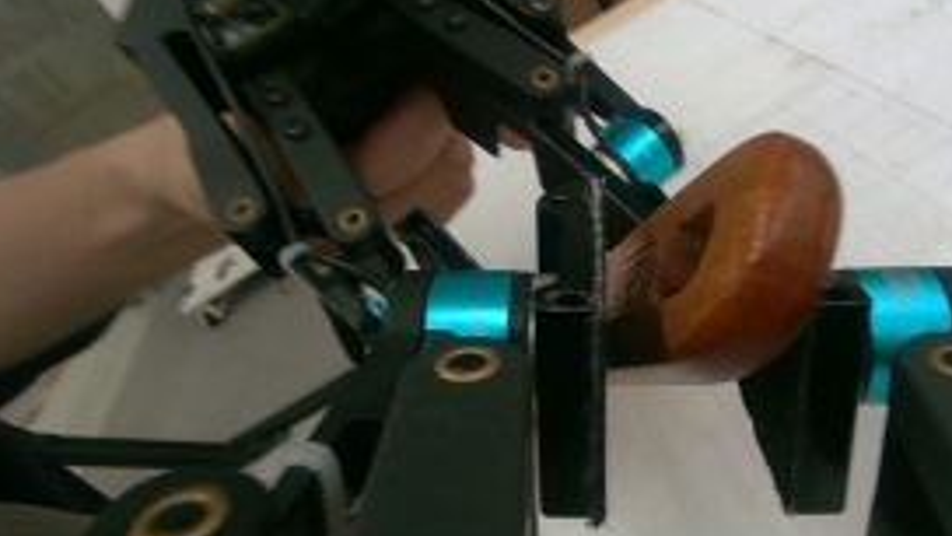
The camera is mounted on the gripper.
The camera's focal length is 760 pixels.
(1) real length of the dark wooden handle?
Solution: 0.032 meters
